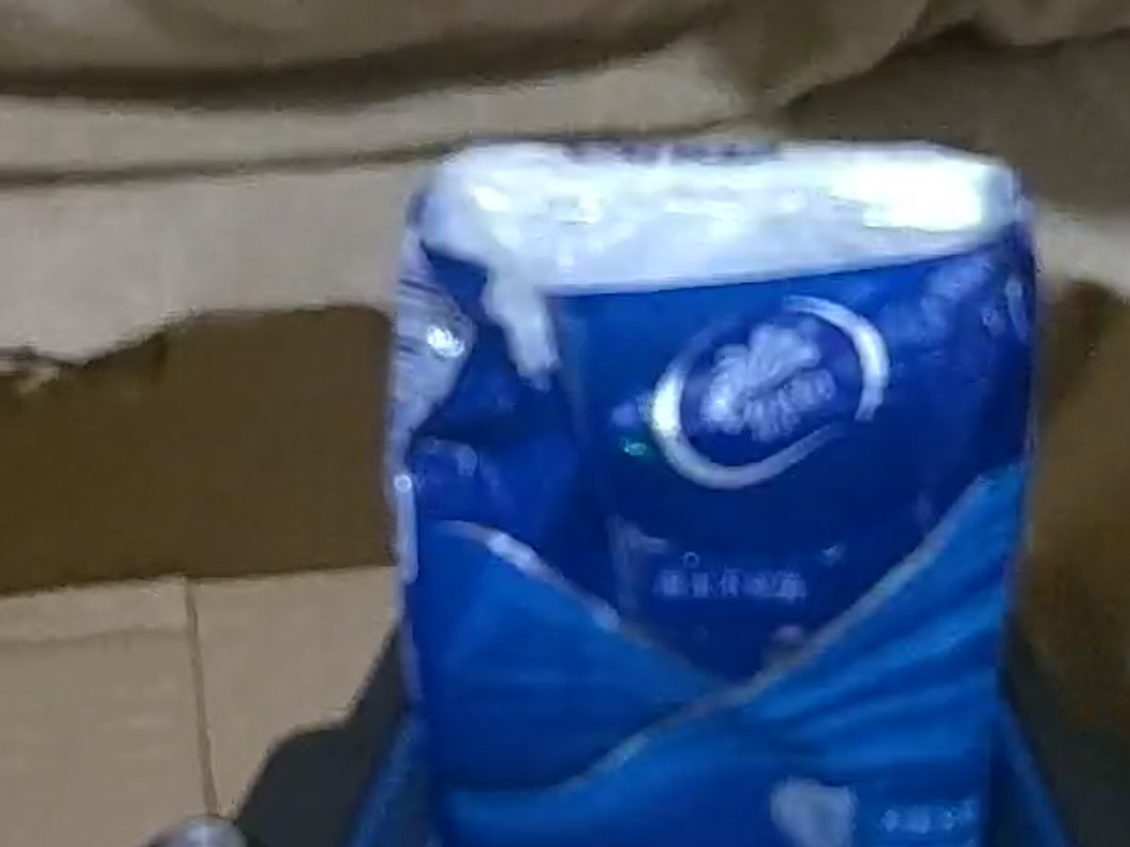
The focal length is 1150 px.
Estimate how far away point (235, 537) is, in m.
0.201
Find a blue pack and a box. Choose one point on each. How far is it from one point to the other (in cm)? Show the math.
Blue pack: at (705, 407), depth ≈ 9.5 cm
Box: at (75, 593), depth ≈ 19.3 cm
Gap in the image plane ≈ 12.8 cm
Depth gap = 19.3 - 9.5 = 9.8 cm
Distance = sqrt(gap in the image plane^2 + depth gap^2) = sqrt(12.8^2 + 9.8^2) = 16.1 cm
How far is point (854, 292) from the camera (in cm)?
9.6
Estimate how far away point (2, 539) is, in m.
0.179
